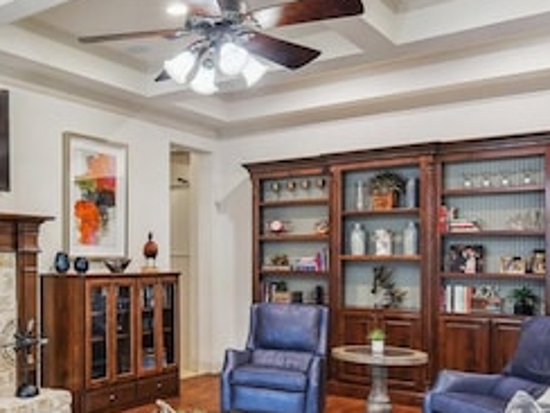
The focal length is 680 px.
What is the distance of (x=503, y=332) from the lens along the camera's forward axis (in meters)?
6.09

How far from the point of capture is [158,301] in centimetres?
605

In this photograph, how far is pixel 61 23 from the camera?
16.5ft

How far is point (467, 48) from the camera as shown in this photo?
20.3 ft

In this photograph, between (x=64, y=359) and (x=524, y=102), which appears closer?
(x=64, y=359)

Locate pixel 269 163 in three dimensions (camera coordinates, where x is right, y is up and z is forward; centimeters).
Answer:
(-11, 42, 717)

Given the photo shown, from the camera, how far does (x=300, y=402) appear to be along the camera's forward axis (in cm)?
498

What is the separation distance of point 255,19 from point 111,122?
10.8ft

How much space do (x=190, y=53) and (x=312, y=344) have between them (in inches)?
107

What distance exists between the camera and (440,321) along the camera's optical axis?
6297 millimetres

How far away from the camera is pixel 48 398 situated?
4.56 meters

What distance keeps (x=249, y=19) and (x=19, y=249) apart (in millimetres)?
2669

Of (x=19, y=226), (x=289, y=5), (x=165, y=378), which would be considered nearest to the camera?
(x=289, y=5)

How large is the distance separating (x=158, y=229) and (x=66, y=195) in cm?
138

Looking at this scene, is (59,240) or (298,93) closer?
(59,240)

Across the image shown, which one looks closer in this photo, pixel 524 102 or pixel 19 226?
pixel 19 226

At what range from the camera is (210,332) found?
7685 mm

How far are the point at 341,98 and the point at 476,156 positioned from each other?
1.24 m

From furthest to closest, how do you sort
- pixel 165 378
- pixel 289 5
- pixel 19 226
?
pixel 165 378 > pixel 19 226 > pixel 289 5

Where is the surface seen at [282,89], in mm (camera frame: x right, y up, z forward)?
(18, 1119, 6928)

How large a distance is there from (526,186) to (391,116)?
4.40ft

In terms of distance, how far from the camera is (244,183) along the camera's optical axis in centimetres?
772

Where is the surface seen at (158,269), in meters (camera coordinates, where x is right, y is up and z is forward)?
(-1.13, -0.61, 6.56)
